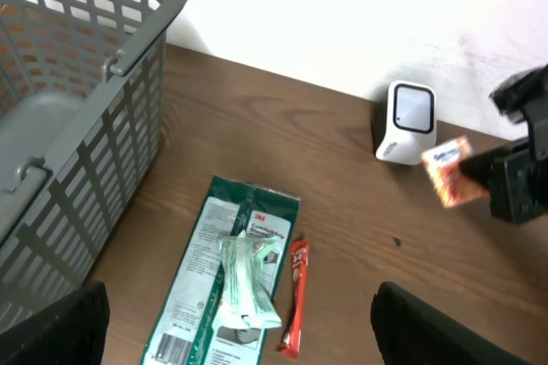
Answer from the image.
<question>As pictured, are the gripper fingers to the right or the left of the pale green pouch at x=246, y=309?
(A) right
(B) left</question>
<answer>(B) left</answer>
<question>Horizontally, is the slim red sachet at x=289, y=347 to the left or right of the gripper in the frame?
(A) left
(B) right</question>
<answer>(B) right</answer>
